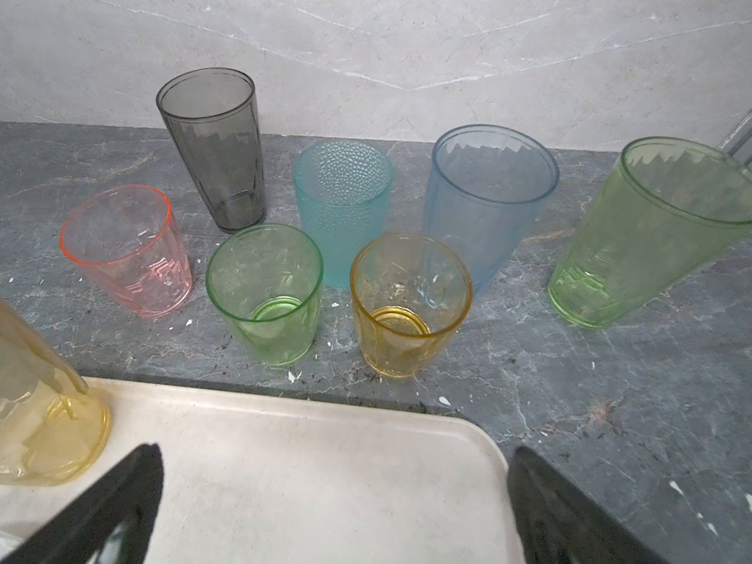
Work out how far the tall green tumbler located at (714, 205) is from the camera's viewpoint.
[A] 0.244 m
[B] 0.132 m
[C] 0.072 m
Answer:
[A] 0.244 m
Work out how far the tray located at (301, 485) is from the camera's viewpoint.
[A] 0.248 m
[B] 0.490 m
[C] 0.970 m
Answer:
[A] 0.248 m
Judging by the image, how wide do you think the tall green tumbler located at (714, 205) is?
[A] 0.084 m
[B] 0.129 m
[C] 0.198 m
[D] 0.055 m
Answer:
[A] 0.084 m
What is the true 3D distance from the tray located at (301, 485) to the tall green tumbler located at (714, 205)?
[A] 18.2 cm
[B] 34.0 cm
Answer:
[B] 34.0 cm
